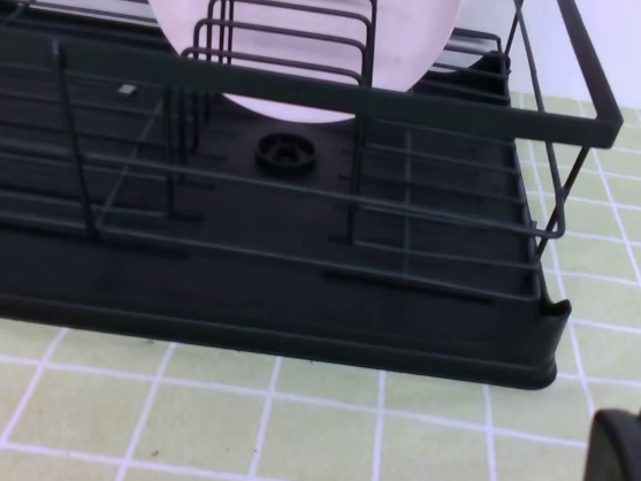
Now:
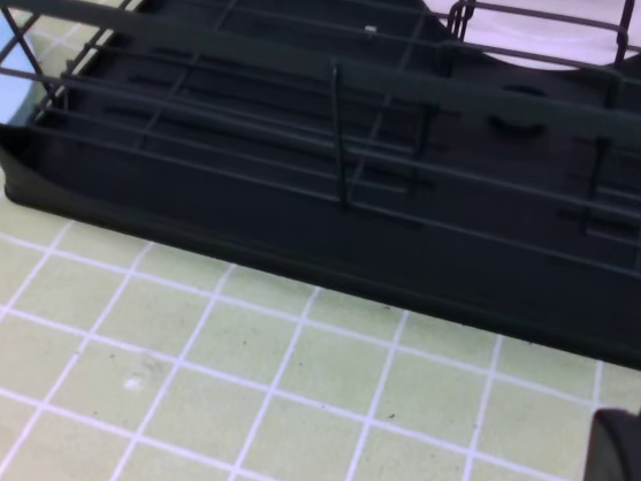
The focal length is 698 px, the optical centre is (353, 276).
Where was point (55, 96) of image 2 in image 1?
out of view
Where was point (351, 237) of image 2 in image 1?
[105, 271]
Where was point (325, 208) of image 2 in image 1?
[73, 245]
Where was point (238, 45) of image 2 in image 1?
out of view
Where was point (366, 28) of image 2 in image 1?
[122, 88]
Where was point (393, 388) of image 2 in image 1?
[156, 423]
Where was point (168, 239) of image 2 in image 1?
out of view
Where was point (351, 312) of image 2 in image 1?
[106, 350]
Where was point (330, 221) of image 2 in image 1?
[80, 257]
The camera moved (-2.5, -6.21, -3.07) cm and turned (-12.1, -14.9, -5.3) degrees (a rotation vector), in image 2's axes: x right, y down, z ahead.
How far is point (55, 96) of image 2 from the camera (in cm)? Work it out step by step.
In image 1: out of view, so can't triangulate
Estimated depth ≈ 43.1 cm
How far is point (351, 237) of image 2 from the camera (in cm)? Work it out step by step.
In image 1: (105, 271)
Lens distortion: small
Without the rotation = (105, 271) rotated by (12.1, 14.9, 5.3) degrees = (301, 111)
Parallax in y = 111 − 237 = -126 px
Pixels from centre = 111 − 276 = -165 px
Depth = (focal length × move down − pixels from centre × move ahead) ÷ parallax = (698 × (-6.21) − (-165) × (-3.07)) ÷ (-126) = (-4334.58 − 506.55) ÷ (-126) = -4841.13 ÷ (-126) = 38.4 cm
